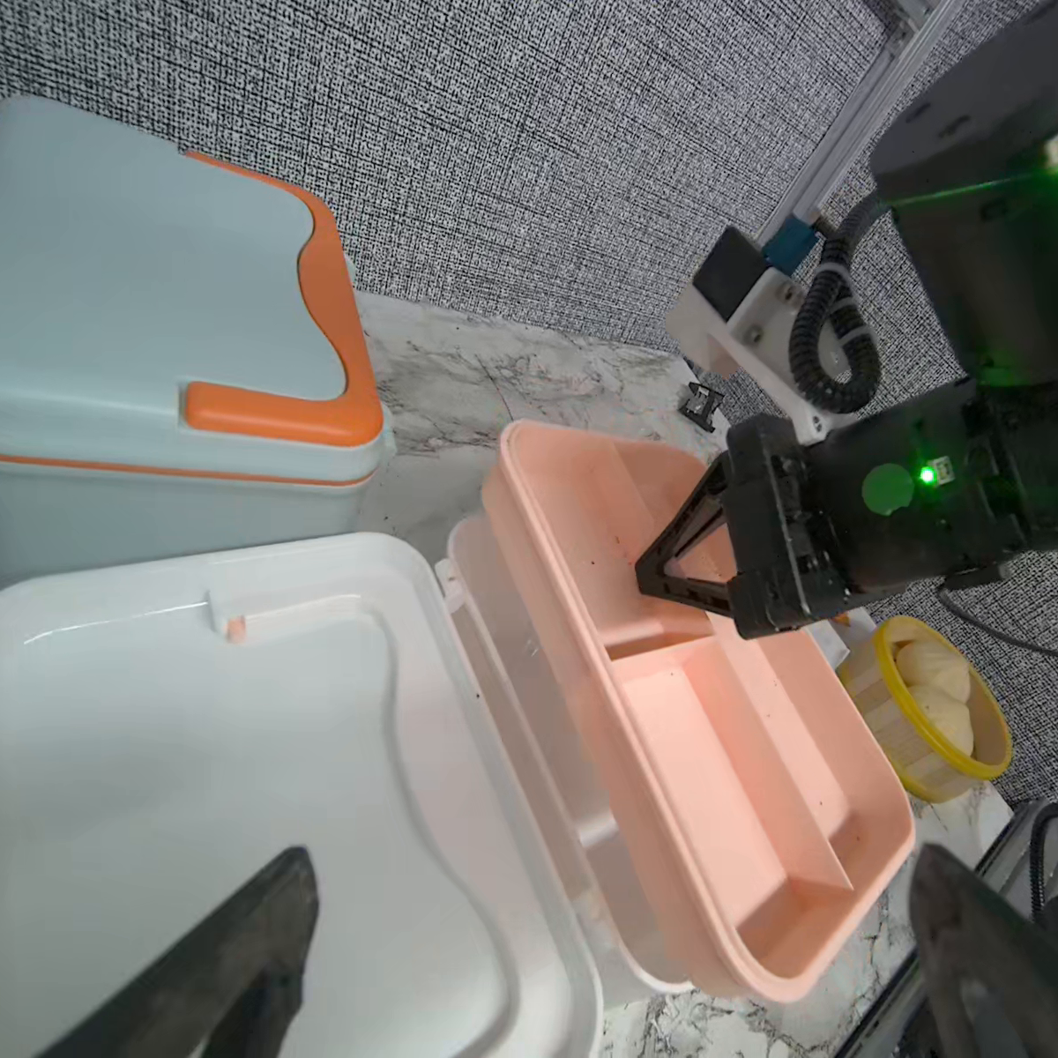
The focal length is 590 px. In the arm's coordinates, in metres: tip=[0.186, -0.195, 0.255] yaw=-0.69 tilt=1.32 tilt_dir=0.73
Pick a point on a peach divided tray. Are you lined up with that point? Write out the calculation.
Peach divided tray: pixel (760, 806)
Where the gripper would land if lowered vertically: (368, 1026)
Error right in the picture ≈ 0.157 m
Error up in the picture ≈ 0.088 m
Picture right, in the arm's axes = (cos(yaw), sin(yaw)) = (cos(-0.69), sin(-0.69)) = (0.771, -0.637)
Picture up, in the arm's axes = (-sin(yaw), cos(yaw)) = (0.637, 0.771)
Move = error right · picture right + error up · picture up = 0.157 · (0.771, -0.637) + 0.088 · (0.637, 0.771) = (0.177, -0.032) m
Target = tip + move = (0.186, -0.195) + (0.177, -0.032) = (0.363, -0.227) m
Length of the move = √(0.177² + (-0.032)²) = 0.180 m
Lined up (within 0.02 m)? 0.180 ≥ 0.02, so no
